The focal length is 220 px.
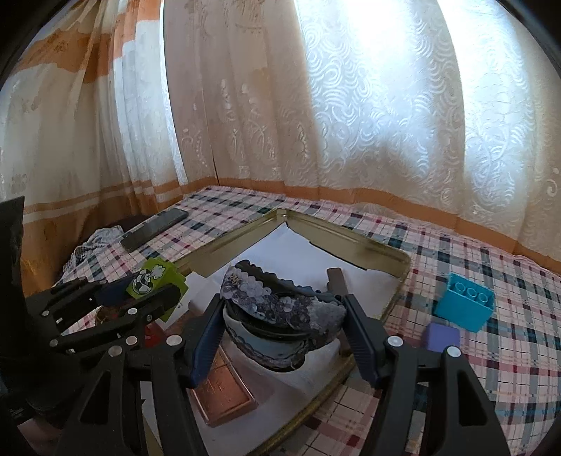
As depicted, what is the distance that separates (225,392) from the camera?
0.411 feet

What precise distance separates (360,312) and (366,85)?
0.373m

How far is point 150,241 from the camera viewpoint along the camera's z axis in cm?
36.5

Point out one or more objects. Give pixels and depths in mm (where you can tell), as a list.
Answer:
- blue block [465,305]
- copper case [224,389]: 127 mm
- brown bar [337,279]: 210 mm
- gold tray [354,239]: 246 mm
- sequined headband [281,309]: 100 mm
- purple cube [442,337]: 143 mm

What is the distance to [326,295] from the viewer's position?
106 millimetres

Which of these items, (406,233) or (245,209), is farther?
(245,209)

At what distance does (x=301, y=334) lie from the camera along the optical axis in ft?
0.301

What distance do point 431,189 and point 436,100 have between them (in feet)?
0.501

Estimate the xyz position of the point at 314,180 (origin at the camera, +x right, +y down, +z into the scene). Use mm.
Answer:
(64, -123, 420)

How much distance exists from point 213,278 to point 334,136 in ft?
0.992

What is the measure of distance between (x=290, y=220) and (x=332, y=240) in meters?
0.071

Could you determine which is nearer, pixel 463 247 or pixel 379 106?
pixel 463 247

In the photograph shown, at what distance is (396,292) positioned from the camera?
6.36 inches

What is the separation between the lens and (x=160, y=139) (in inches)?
22.84

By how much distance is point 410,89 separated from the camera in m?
0.227

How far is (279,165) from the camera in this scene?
0.456 m

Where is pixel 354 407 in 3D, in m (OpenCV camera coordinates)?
(0.056, 0.130, 0.125)

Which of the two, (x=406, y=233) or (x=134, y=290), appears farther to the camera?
(x=406, y=233)
